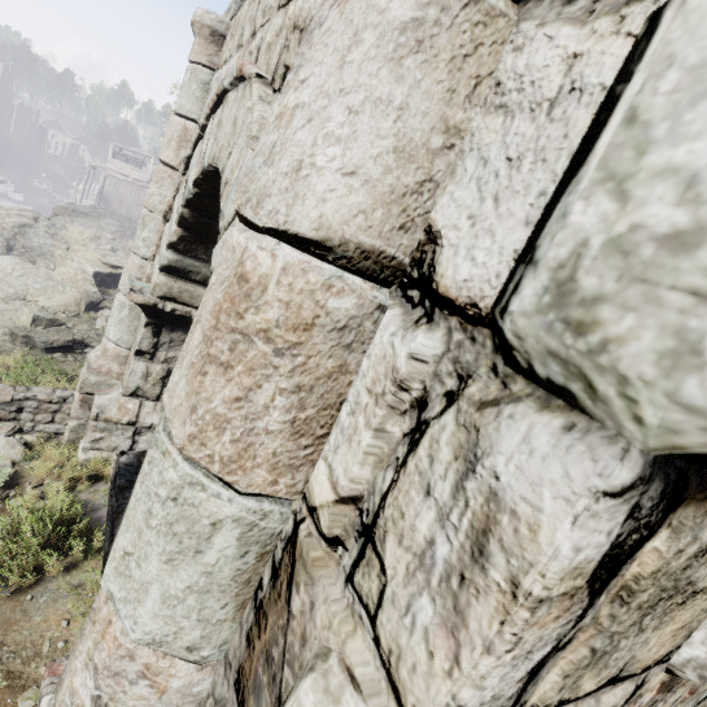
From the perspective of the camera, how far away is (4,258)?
13.6m

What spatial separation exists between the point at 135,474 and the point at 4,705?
2.51 metres

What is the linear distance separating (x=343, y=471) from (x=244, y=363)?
0.35 m

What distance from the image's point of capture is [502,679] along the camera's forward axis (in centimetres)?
63

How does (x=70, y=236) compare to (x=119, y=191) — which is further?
(x=119, y=191)

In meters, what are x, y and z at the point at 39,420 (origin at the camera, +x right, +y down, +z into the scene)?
(-4.72, 1.02, 6.10)

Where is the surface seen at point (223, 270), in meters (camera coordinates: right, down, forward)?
(-0.34, -0.22, 1.10)

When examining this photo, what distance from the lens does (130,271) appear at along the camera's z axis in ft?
19.2

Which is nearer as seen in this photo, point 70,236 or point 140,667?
point 140,667

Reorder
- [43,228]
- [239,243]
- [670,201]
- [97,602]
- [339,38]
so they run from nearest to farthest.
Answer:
1. [670,201]
2. [339,38]
3. [239,243]
4. [97,602]
5. [43,228]

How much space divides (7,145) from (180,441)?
95.0m

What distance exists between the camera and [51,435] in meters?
6.23

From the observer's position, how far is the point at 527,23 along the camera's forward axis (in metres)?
0.85

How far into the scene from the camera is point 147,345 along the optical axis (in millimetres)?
5651

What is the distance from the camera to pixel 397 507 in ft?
2.64

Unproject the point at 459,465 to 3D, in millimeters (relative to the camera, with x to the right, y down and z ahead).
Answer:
(182, 192, 709)

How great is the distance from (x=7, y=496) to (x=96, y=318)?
8.13 meters

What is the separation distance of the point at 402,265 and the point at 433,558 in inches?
24.3

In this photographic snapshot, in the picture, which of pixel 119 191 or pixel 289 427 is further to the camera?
pixel 119 191

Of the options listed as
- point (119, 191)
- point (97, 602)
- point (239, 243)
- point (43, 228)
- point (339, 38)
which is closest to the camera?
point (339, 38)

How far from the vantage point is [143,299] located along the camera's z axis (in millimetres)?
5196

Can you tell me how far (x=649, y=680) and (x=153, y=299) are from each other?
556 centimetres

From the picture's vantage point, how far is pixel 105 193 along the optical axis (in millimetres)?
51283
